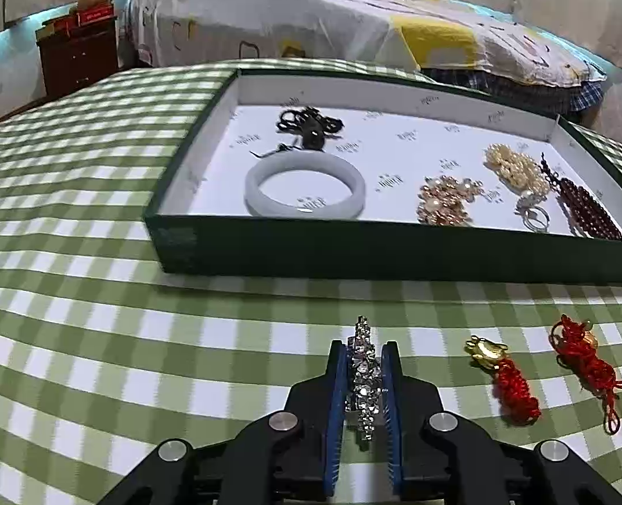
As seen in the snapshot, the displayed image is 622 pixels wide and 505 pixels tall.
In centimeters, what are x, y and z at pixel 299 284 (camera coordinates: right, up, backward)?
(-0.5, -1.4, -16.1)

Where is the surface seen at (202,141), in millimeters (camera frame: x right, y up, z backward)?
(-70, 69, -212)

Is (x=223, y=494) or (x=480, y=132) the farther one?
(x=480, y=132)

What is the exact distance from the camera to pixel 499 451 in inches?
2.18

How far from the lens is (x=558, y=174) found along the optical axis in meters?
0.263

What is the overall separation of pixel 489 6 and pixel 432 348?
195.1 cm

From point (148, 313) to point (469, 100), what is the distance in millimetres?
317

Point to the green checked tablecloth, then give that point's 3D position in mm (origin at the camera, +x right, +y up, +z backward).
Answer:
(75,332), at (-109, -34, -134)

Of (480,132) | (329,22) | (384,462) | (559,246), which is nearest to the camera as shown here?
(384,462)

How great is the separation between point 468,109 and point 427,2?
1.307 meters

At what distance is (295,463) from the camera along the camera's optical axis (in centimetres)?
6.4

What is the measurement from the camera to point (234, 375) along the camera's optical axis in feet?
0.419

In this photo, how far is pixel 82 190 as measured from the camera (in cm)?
20.7

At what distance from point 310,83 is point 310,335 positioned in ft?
0.775

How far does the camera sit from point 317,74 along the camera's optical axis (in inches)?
11.34

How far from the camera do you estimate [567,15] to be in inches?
41.04

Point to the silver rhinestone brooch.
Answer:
(363, 377)

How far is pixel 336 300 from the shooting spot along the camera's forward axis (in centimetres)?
15.5

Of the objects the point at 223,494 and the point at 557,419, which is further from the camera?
the point at 557,419

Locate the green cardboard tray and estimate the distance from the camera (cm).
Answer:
(412, 258), 15.3 cm
